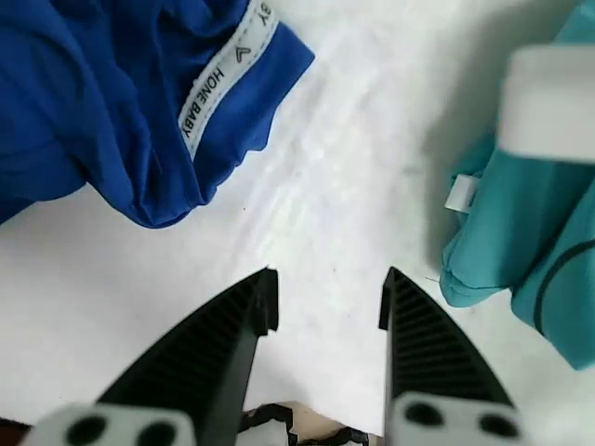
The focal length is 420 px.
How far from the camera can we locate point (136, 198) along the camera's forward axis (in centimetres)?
14.2

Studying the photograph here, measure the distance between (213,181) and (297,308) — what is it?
0.307ft

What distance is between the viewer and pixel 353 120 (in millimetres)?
162

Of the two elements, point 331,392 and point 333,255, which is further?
point 331,392

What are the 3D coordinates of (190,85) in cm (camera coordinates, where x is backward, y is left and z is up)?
(-14.1, 3.6, 4.6)

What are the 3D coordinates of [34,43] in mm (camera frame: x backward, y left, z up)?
(-116, 73, 49)

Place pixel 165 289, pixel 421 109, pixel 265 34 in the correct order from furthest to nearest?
1. pixel 165 289
2. pixel 421 109
3. pixel 265 34

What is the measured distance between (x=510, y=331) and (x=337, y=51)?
17.3cm

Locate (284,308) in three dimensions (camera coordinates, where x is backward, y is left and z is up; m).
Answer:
(-0.215, 0.007, -0.044)

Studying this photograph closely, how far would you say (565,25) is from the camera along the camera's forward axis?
0.138 metres

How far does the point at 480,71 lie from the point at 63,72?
0.136 m

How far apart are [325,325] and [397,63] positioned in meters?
0.134

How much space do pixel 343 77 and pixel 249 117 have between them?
0.038 metres

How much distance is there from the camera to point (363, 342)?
229 millimetres

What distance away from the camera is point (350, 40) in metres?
0.146

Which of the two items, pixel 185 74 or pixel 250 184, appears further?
pixel 250 184

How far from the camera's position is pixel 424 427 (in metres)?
0.071

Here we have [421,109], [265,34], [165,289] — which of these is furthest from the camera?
[165,289]

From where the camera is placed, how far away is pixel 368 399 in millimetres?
255

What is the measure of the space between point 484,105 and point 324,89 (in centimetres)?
6.1

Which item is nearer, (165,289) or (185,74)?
(185,74)

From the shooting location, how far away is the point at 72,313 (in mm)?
216

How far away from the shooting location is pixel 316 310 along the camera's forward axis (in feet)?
0.709
